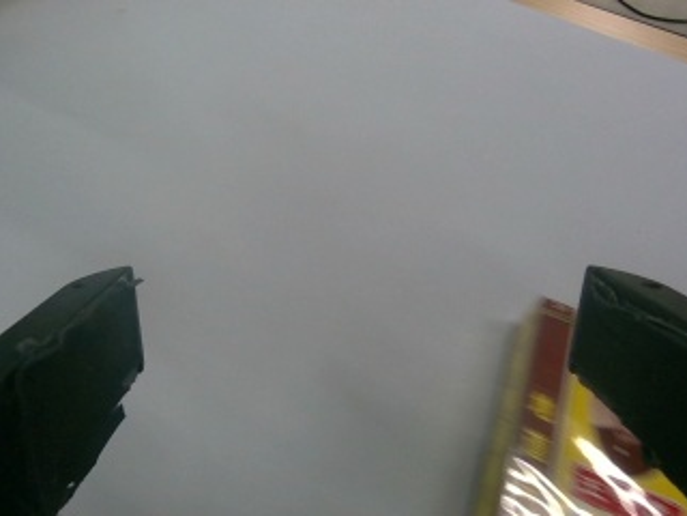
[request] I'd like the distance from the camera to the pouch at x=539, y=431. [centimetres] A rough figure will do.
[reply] Around 14 cm
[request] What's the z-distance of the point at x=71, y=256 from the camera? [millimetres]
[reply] Around 172 mm
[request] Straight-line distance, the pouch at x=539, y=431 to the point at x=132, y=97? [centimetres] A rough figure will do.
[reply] Around 22 cm
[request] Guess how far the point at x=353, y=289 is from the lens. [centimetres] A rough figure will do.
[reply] Around 17 cm
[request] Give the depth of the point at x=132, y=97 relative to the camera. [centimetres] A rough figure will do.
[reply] Around 21 cm
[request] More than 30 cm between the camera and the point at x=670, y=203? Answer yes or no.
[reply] No
